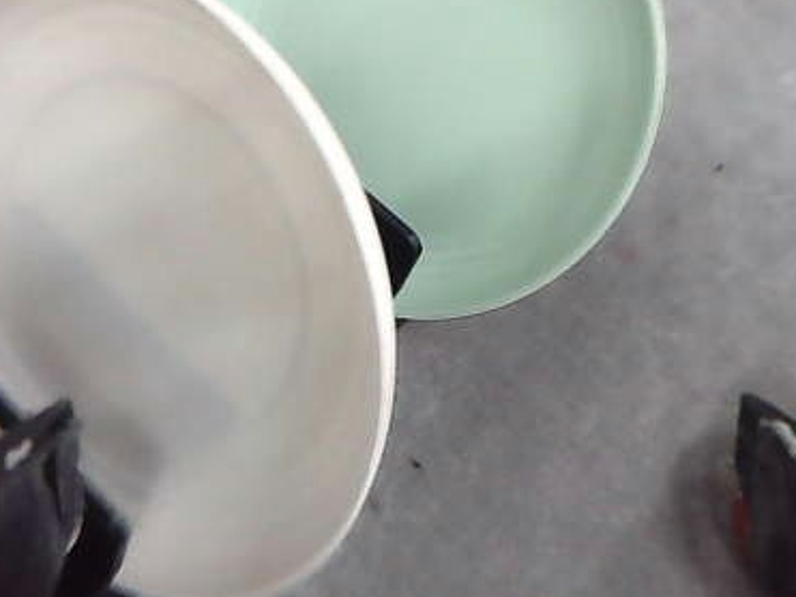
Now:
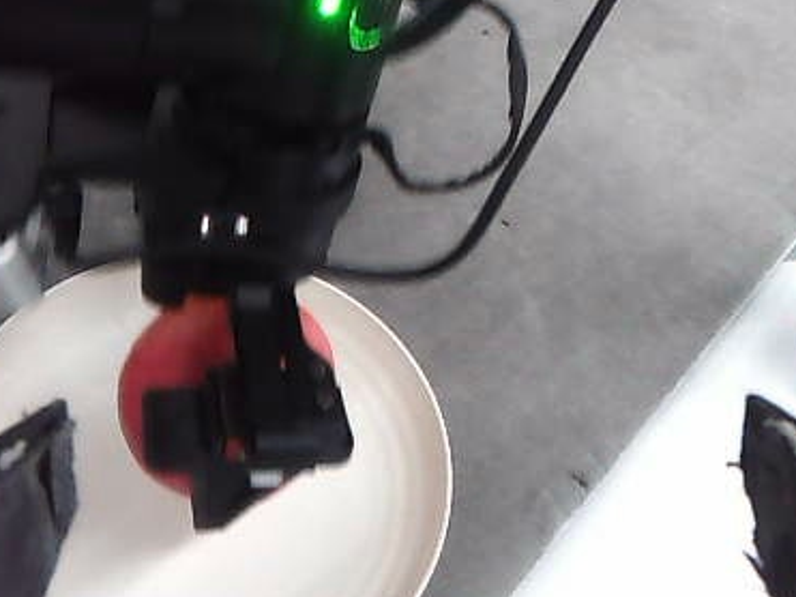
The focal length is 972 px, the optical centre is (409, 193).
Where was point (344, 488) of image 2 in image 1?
out of view
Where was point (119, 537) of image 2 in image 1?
out of view
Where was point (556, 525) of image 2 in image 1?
out of view
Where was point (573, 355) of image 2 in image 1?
out of view
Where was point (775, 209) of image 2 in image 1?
out of view
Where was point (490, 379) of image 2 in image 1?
out of view
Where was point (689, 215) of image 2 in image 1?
out of view
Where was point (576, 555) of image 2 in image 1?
out of view
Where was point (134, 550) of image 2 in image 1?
out of view
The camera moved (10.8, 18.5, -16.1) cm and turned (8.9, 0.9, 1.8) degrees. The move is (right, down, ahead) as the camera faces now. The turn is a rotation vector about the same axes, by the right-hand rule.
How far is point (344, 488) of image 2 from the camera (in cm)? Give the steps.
Same point in image 1: out of view, so can't triangulate
Depth ≈ 41.5 cm
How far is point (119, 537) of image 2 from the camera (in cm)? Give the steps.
Same point in image 1: out of view, so can't triangulate
Depth ≈ 37.9 cm
